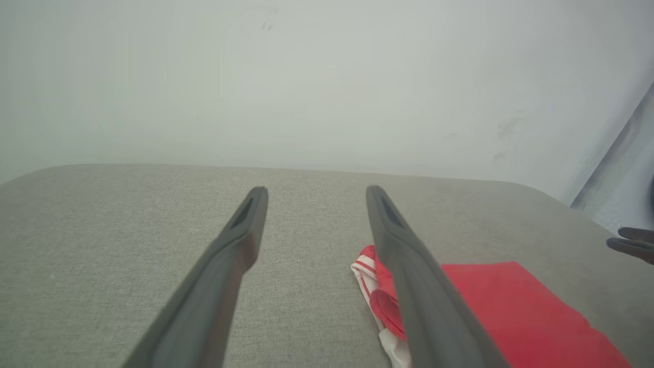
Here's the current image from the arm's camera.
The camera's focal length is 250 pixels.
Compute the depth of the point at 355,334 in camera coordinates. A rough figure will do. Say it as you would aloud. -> Twenty-two centimetres.
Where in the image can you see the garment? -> 516,306
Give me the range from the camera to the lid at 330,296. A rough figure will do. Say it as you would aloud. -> No lid in this image.
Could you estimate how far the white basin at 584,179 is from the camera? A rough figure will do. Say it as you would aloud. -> Not in view.
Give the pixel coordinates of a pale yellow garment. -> Not visible.
